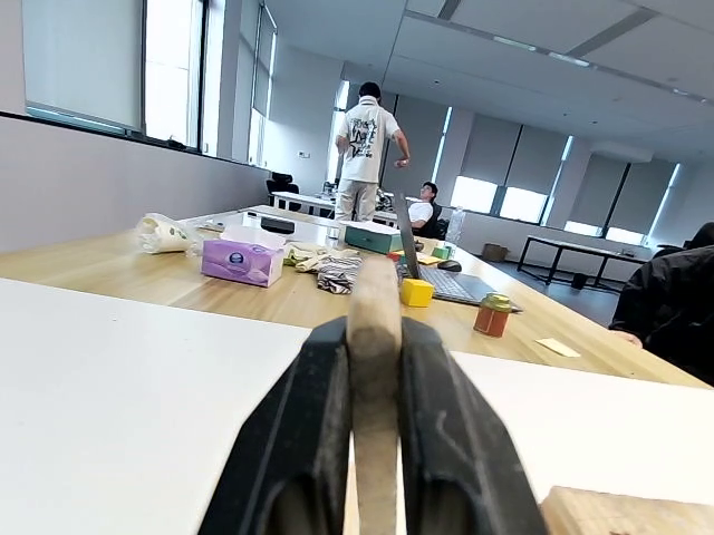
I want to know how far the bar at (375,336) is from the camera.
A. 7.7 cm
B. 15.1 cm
A.
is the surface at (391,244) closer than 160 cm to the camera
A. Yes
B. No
A.
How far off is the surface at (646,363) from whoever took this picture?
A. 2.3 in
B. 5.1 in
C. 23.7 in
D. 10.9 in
C.
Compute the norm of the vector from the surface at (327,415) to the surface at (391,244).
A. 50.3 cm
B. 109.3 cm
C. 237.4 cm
B.
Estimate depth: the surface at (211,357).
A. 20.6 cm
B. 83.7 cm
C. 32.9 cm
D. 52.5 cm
C.
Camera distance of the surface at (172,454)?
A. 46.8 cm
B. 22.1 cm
B.
